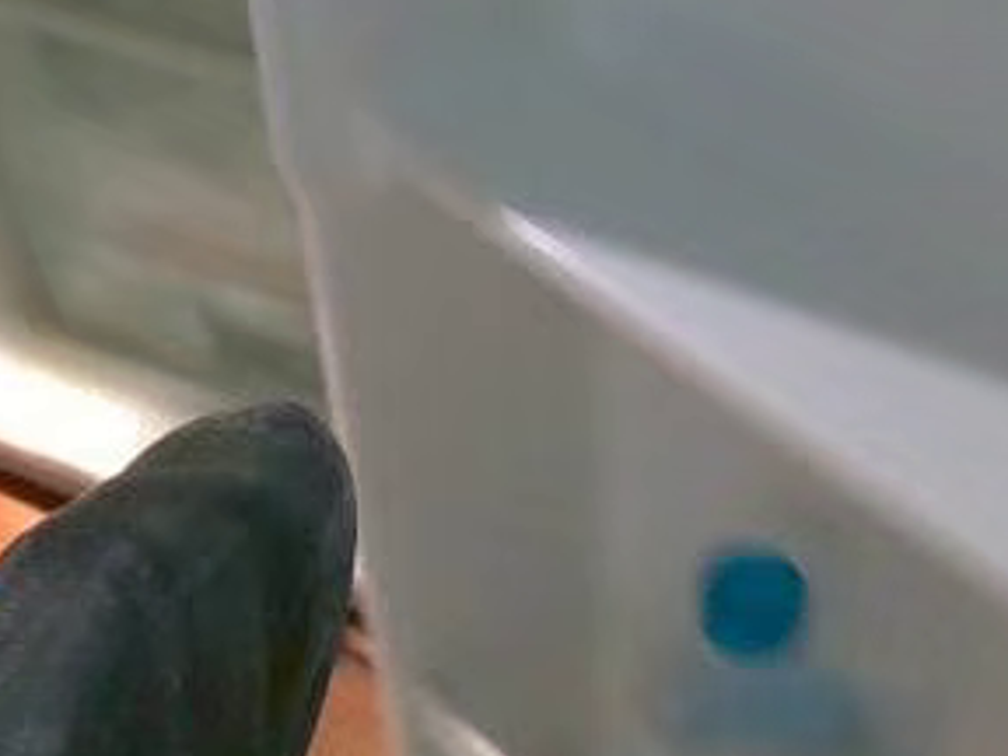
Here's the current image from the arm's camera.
Starting at the middle of the photo, does the path to the blue cap seen at (754,589) head away from or towards the left border? away from
Suppose the robot wants the blue cap seen at (754,589) to leave its view as fast as possible. Should it rotate the camera right or left? left
